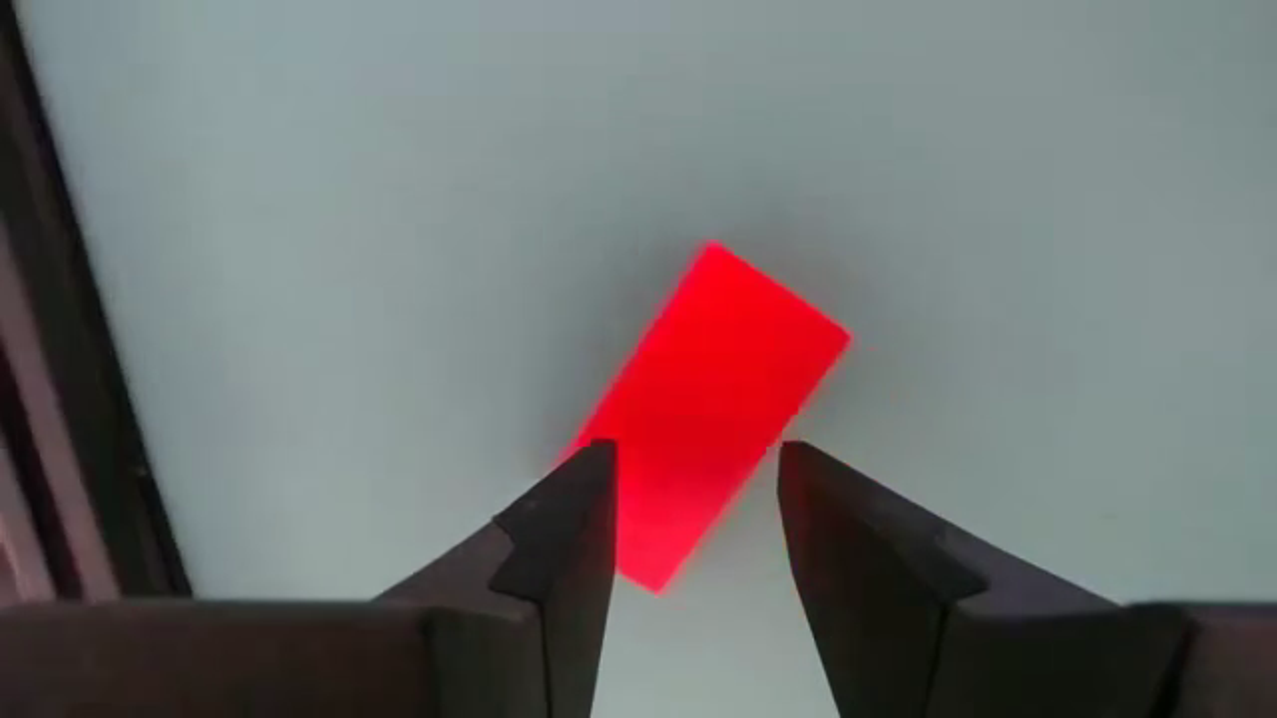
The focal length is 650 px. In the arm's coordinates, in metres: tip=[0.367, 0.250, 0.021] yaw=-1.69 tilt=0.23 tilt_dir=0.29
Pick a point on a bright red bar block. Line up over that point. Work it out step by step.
Bright red bar block: pixel (739, 350)
Going straight down, the gripper lands at: (703, 476)
Error right in the picture ≈ 0.005 m
Error up in the picture ≈ 0.022 m
Picture right, in the arm's axes = (cos(yaw), sin(yaw)) = (cos(-1.69), sin(-1.69)) = (-0.119, -0.993)
Picture up, in the arm's axes = (-sin(yaw), cos(yaw)) = (0.993, -0.119)
Move = error right × picture right + error up × picture up = 0.005 × (-0.119, -0.993) + 0.022 × (0.993, -0.119) = (0.021, -0.008) m
Goal = tip + move = (0.367, 0.250) + (0.021, -0.008) = (0.388, 0.242) m
Length of the move = √(0.021² + (-0.008)²) = 0.022 m
Lined up before moving (within 0.02 m)? 0.022 ≥ 0.02, so no
